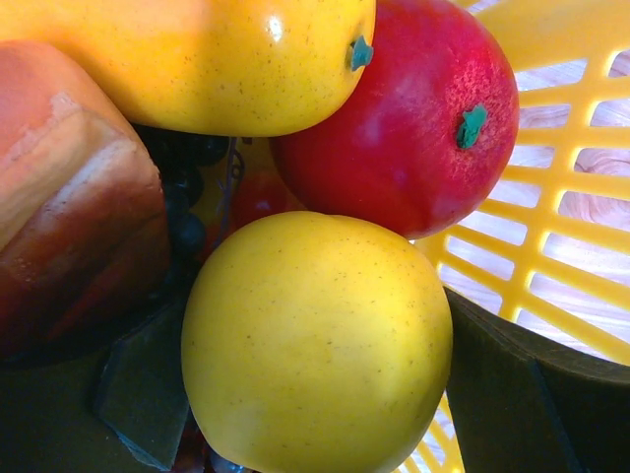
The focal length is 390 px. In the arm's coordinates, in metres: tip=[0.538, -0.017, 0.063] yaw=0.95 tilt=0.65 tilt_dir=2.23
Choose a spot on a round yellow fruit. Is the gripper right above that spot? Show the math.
Round yellow fruit: at (315, 336)
Spot straight below the gripper: (319, 287)
Gap right in the image ≈ -0.013 m
Gap up in the image ≈ 0.014 m (as if seen from straight overhead; perspective puts the point's pixel below the landing spot)
Image right, in the arm's axes = (cos(yaw), sin(yaw)) = (cos(0.95), sin(0.95)) = (0.582, 0.813)
Image up, in the arm's axes = (-sin(yaw), cos(yaw)) = (-0.813, 0.582)
Move = gap right * image right + gap up * image up = -0.013 * (0.582, 0.813) + 0.014 * (-0.813, 0.582) = (-0.019, -0.002) m
Target = tip + move = (0.538, -0.017) + (-0.019, -0.002) = (0.519, -0.019) m
Length of the move = sqrt((-0.019)^2 + (-0.002)^2) = 0.019 m
Lined up (within 0.02 m)? 0.019 < 0.02, so yes
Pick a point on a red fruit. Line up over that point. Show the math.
Red fruit: at (394, 118)
Spot straight below the gripper: (319, 287)
Gap right in the image ≈ 0.009 m
Gap up in the image ≈ 0.061 m
Image right, in the arm's axes = (cos(yaw), sin(yaw)) = (cos(0.95), sin(0.95)) = (0.582, 0.813)
Image up, in the arm's axes = (-sin(yaw), cos(yaw)) = (-0.813, 0.582)
Move = gap right * image right + gap up * image up = 0.009 * (0.582, 0.813) + 0.061 * (-0.813, 0.582) = (-0.044, 0.043) m
Target = tip + move = (0.538, -0.017) + (-0.044, 0.043) = (0.494, 0.026) m
Length of the move = sqrt((-0.044)^2 + 0.043^2) = 0.062 m
Already lined up (within 0.02 m)? 0.062 >= 0.02, so no
